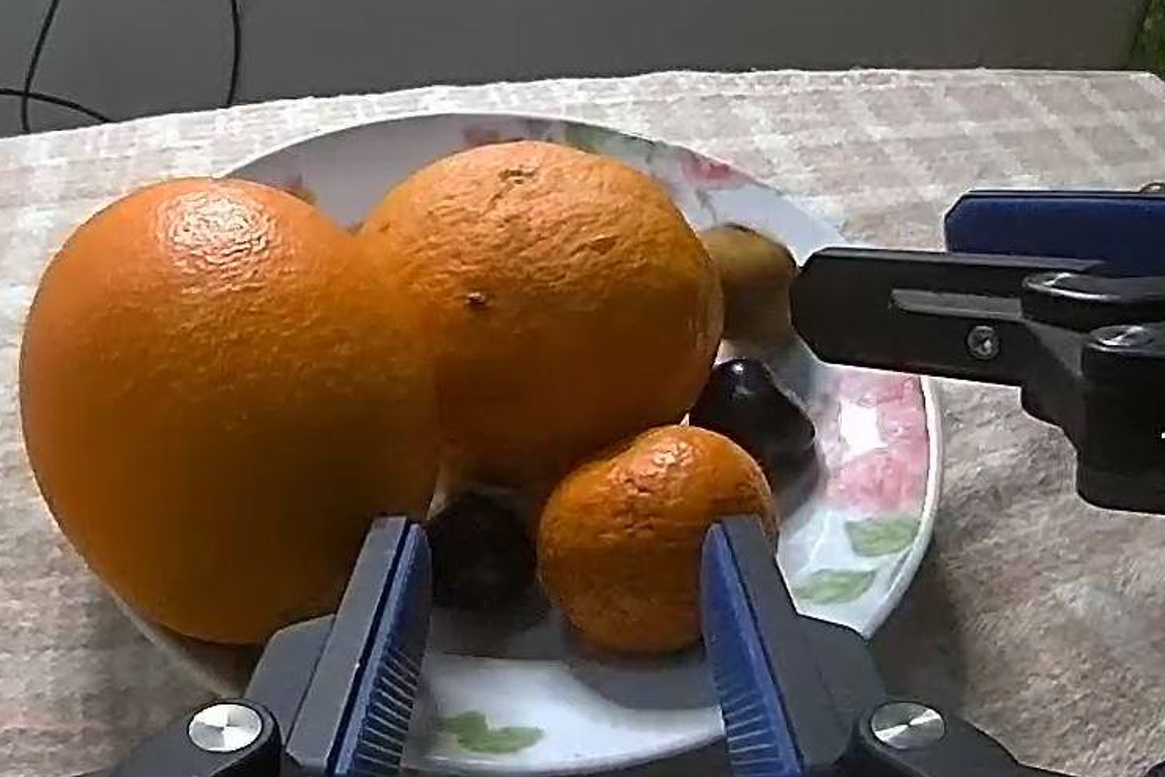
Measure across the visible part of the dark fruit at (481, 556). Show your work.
Physical span ≈ 2.2 cm
Endpoints: (475, 490), (487, 610)
Span in pixels = sqrt((487 - 475)^2 + (610 - 490)^2) = 121 px
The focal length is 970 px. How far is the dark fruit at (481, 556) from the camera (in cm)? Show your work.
Depth = focal length * physical span / span in pixels = 970 * 2.2 / 121 = 17.6 cm
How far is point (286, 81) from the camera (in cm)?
61.0
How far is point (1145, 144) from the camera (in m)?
0.370
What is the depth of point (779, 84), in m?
0.366
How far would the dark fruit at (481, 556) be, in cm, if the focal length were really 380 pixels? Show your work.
Depth = focal length * physical span / span in pixels = 380 * 2.2 / 121 = 6.9 cm
